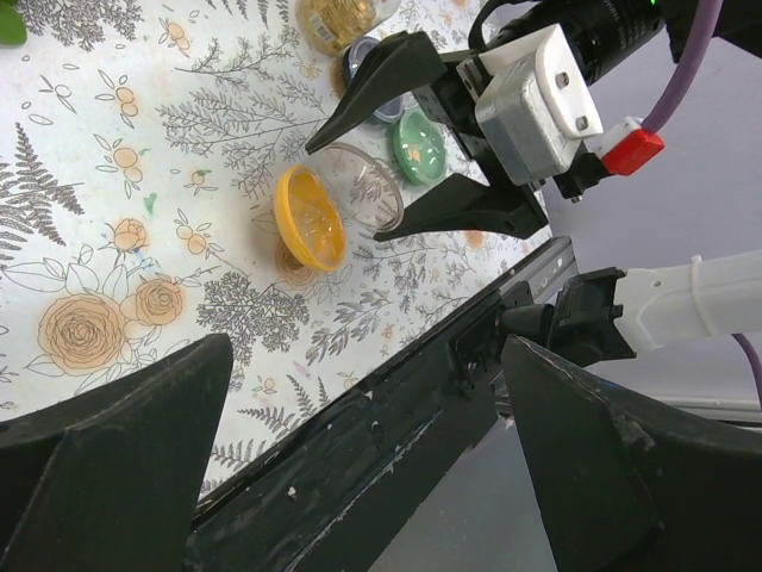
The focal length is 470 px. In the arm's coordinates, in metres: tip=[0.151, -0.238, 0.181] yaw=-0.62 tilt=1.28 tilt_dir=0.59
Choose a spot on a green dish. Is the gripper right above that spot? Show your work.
Green dish: at (419, 142)
Going straight down, the gripper lands at: (143, 367)
Offset right in the picture ≈ 0.224 m
Offset up in the picture ≈ 0.228 m
Picture right, in the arm's axes = (cos(yaw), sin(yaw)) = (cos(-0.62), sin(-0.62)) = (0.814, -0.581)
Picture up, in the arm's axes = (-sin(yaw), cos(yaw)) = (0.581, 0.814)
Move = offset right · picture right + offset up · picture up = 0.224 · (0.814, -0.581) + 0.228 · (0.581, 0.814) = (0.315, 0.055) m
Target = tip + move = (0.151, -0.238) + (0.315, 0.055) = (0.466, -0.183) m
Length of the move = √(0.315² + 0.055²) = 0.320 m
Lined up (within 0.02 m)? 0.320 ≥ 0.02, so no
